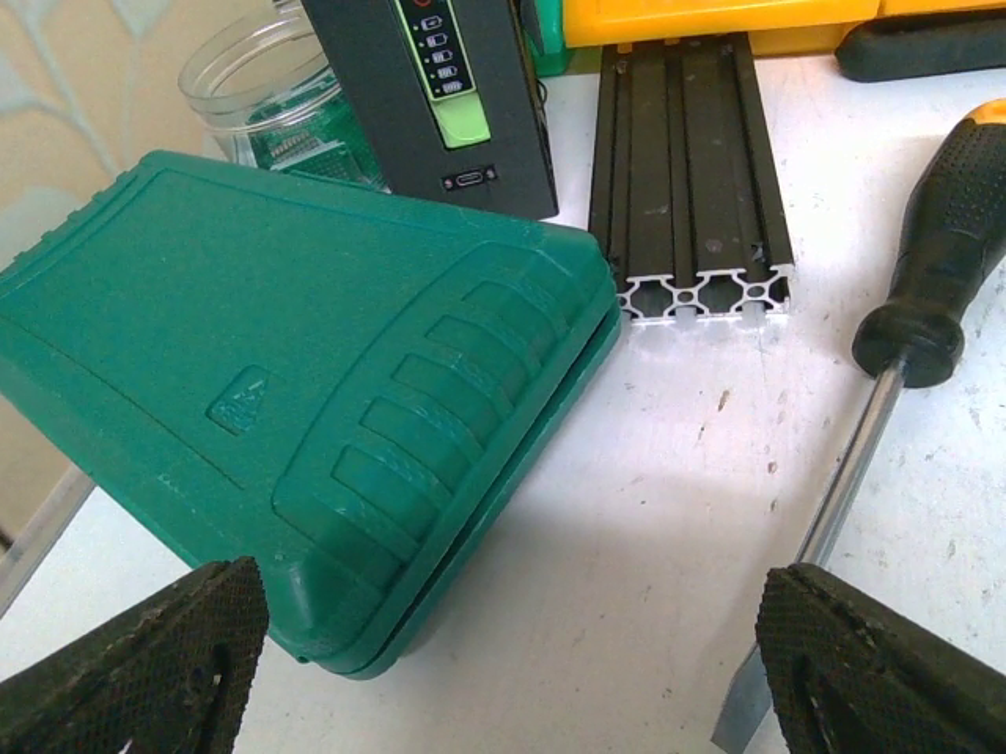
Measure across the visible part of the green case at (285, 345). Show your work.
True size ~ 11.2 cm
Endpoints: (153, 532), (391, 196)
Size in the image = sqrt((391 - 153)**2 + (532 - 196)**2) = 412 px
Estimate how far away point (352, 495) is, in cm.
12.7
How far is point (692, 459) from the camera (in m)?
0.161
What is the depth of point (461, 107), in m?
0.203
